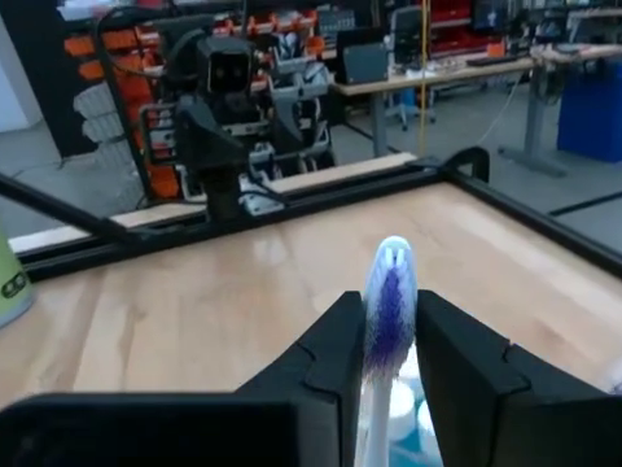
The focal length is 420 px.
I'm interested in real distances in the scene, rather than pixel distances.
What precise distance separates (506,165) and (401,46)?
120.8 cm

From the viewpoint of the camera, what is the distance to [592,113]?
9.094 feet

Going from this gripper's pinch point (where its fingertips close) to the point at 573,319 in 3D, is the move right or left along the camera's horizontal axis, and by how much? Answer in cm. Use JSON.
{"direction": "right", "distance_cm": 22.5}

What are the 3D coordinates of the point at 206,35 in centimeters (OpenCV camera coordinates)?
(-10.7, -20.4, 44.3)

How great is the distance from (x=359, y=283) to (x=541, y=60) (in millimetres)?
2643

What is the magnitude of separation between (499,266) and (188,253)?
0.406 metres

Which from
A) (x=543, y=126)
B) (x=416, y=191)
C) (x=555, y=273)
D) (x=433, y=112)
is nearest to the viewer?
(x=555, y=273)

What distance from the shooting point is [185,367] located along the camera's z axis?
0.394 meters

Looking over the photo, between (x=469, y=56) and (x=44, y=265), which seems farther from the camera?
(x=469, y=56)

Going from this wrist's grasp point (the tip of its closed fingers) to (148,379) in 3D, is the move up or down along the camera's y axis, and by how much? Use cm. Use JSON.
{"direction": "down", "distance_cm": 11.2}

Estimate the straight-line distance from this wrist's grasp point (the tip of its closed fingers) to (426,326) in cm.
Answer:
1.9

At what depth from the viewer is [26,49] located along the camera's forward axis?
132.29 inches

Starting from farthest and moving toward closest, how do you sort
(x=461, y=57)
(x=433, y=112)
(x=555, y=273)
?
1. (x=433, y=112)
2. (x=461, y=57)
3. (x=555, y=273)

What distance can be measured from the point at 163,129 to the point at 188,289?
0.641 ft

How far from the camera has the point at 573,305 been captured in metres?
0.387

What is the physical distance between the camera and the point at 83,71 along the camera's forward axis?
7.236 ft

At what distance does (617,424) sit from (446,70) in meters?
2.634

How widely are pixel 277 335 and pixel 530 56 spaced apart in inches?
107.72

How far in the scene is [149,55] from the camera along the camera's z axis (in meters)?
2.137

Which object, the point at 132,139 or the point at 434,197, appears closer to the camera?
the point at 434,197

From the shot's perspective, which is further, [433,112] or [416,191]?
[433,112]

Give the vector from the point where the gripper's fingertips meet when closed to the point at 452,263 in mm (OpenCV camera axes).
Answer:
(147, 17, 372)

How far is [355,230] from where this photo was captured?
0.586 m

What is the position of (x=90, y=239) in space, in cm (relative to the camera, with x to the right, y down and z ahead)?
(-30.9, 0.8, 61.6)

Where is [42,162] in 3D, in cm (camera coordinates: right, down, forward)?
(-252.9, -66.8, 417.8)

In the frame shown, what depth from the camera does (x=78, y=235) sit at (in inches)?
25.65

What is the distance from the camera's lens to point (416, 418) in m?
0.207
